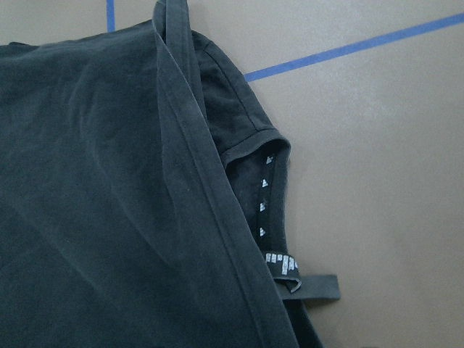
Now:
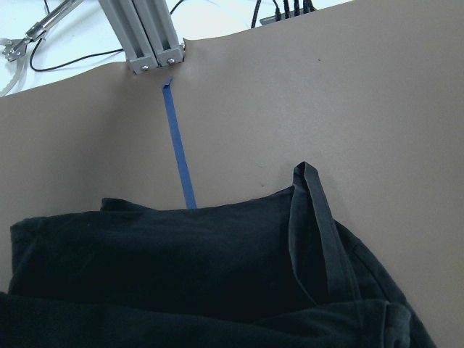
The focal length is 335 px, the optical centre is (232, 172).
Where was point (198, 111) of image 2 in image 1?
out of view
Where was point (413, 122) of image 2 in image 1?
out of view
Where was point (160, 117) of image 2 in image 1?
out of view
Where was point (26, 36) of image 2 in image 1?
out of view
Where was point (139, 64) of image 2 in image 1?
out of view
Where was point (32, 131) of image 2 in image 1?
out of view
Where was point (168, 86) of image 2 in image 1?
out of view
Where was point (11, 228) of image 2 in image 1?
out of view
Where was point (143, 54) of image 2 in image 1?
out of view
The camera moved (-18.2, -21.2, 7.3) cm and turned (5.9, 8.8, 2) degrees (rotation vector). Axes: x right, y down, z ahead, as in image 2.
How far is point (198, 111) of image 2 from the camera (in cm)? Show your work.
In image 1: out of view, so can't triangulate
Depth by eye ≈ 38.2 cm
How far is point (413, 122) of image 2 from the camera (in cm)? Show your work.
In image 1: out of view, so can't triangulate
Depth by eye ≈ 34.8 cm
